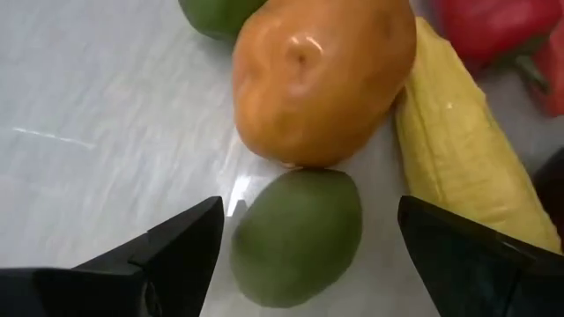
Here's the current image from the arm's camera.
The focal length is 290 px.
How far back is the point at column 121, row 184 relative to the corn seen at column 458, row 158, as seen by the camera?
Answer:
about 3.0 cm
Find the distance between the small green fruit seen at column 299, row 237 and the camera.
Answer:
about 9.3 cm
distance the corn seen at column 458, row 158 and the point at column 284, row 182
Answer:
about 6.3 cm
The point at column 377, row 221 closer than 20 cm to the lens? Write 1 for yes and 0 for no.
Answer:
1
depth of the point at column 35, row 56
Answer:
about 13.8 cm
